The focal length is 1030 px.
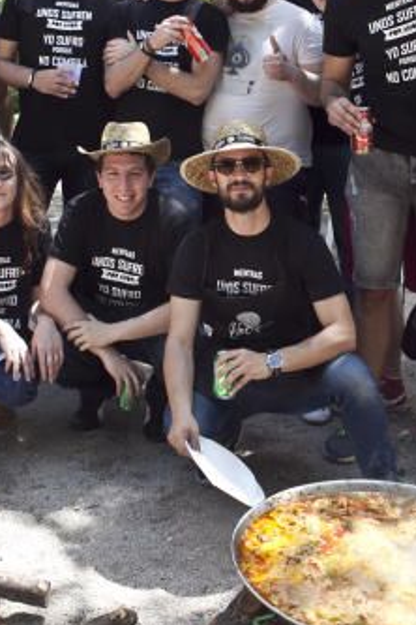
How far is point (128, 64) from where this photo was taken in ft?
15.6

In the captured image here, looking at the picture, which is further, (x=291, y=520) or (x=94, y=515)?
(x=94, y=515)

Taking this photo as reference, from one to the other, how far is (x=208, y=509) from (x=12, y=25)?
2.53 meters

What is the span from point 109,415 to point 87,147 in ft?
4.41

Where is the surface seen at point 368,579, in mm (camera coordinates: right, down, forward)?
(428, 703, 2855)

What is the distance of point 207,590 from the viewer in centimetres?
364

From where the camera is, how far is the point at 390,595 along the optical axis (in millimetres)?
2780

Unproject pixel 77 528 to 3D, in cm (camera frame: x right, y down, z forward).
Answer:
(-50, 81, 405)

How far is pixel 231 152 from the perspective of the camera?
4081 mm

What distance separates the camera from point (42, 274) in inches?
189

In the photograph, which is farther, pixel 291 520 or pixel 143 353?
pixel 143 353

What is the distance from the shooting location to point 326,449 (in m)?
4.66

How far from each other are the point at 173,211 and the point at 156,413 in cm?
94

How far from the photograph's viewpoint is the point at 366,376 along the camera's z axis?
4018 millimetres

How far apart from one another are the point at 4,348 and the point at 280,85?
174 cm

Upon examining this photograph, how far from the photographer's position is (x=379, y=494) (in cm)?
320

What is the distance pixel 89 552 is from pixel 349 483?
3.77 feet

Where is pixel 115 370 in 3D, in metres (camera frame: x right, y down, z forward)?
(-0.40, 0.25, 4.52)

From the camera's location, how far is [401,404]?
517 cm

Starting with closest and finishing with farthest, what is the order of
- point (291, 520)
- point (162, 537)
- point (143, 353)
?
point (291, 520)
point (162, 537)
point (143, 353)

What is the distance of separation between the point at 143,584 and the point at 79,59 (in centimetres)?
257

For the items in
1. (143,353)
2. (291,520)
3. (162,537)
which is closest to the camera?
(291,520)
